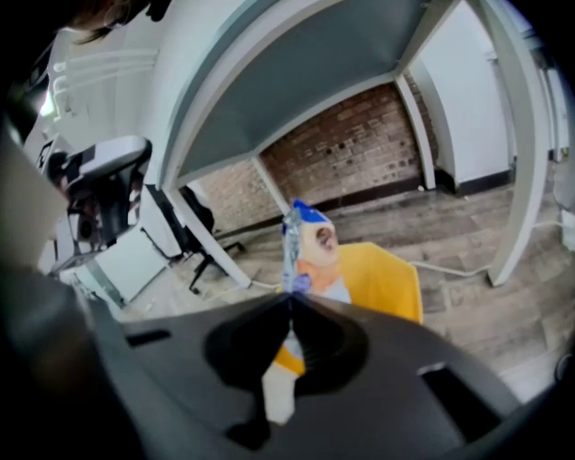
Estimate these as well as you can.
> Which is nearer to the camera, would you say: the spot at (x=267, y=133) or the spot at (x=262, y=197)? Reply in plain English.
Should be the spot at (x=267, y=133).
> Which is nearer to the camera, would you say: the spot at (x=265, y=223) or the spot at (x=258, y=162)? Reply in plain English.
Should be the spot at (x=258, y=162).
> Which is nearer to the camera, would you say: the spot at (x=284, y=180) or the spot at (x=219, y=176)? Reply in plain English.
Should be the spot at (x=284, y=180).
